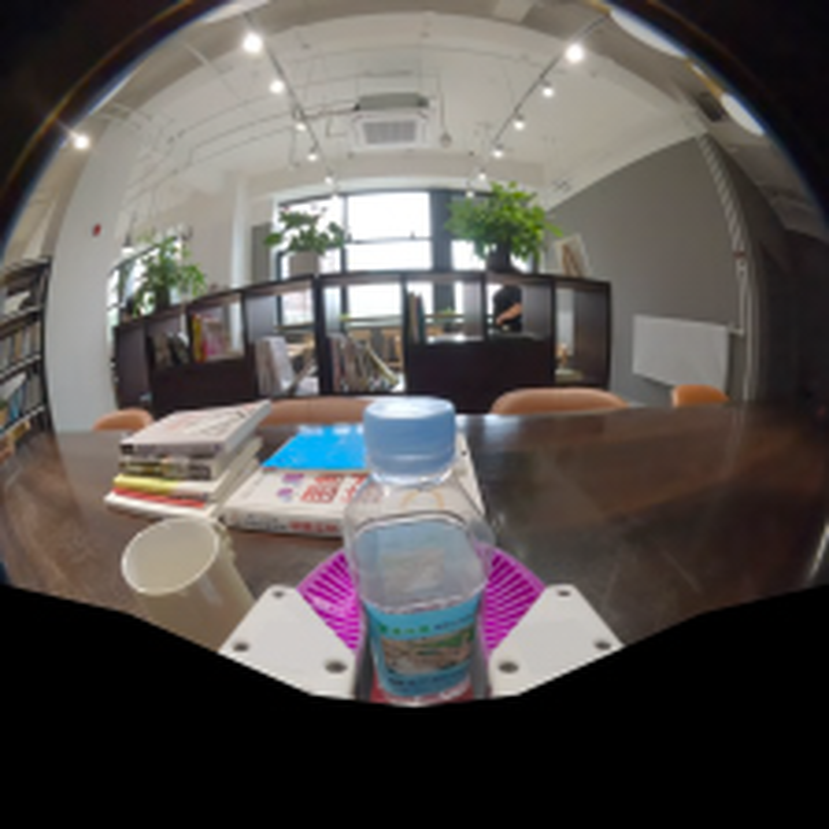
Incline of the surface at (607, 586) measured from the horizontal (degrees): 0 deg
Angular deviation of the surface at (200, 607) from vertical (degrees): 4 deg
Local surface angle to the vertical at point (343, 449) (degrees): 88 deg
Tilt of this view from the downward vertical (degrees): 73 deg
